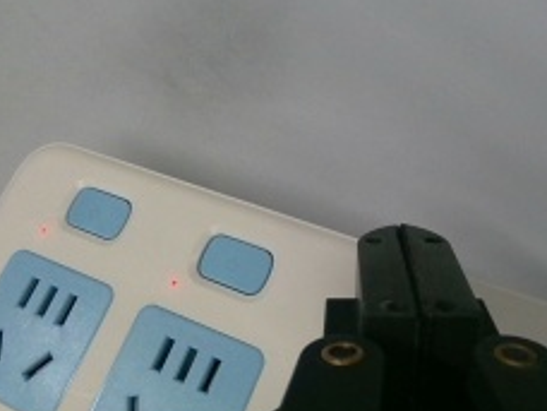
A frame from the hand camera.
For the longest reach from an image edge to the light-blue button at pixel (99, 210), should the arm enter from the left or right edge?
right
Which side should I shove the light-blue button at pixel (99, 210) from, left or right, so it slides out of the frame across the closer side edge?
right
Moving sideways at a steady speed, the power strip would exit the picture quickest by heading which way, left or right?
left
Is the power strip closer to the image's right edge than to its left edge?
no
